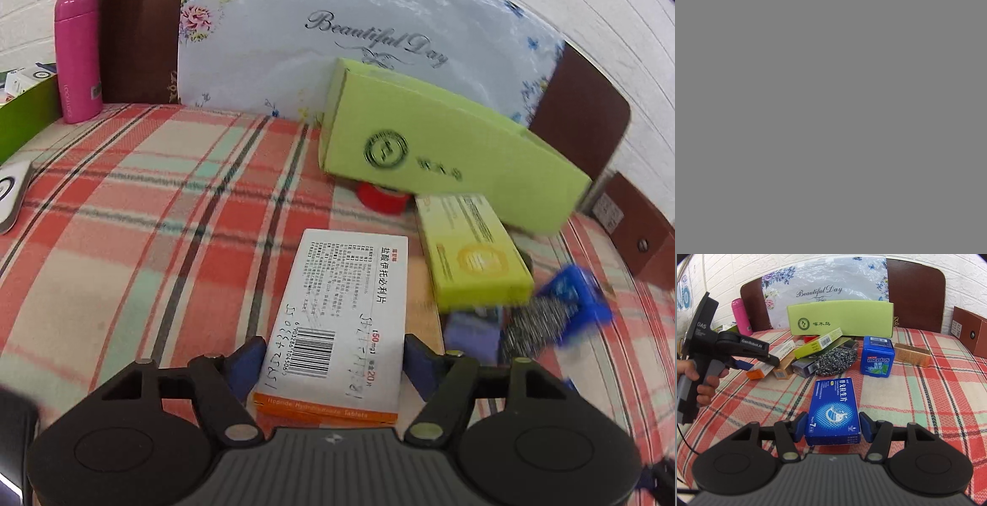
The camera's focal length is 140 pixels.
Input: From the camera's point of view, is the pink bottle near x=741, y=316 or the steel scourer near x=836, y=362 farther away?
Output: pink bottle
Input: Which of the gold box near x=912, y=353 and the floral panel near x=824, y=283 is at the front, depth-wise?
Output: gold box
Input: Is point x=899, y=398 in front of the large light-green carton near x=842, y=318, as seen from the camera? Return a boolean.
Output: true
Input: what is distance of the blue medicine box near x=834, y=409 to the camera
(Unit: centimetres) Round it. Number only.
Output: 13
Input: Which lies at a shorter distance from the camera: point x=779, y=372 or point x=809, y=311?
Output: point x=779, y=372
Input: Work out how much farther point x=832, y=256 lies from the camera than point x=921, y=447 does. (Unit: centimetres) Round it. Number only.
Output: 31
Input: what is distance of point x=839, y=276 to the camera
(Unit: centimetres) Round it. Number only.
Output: 39
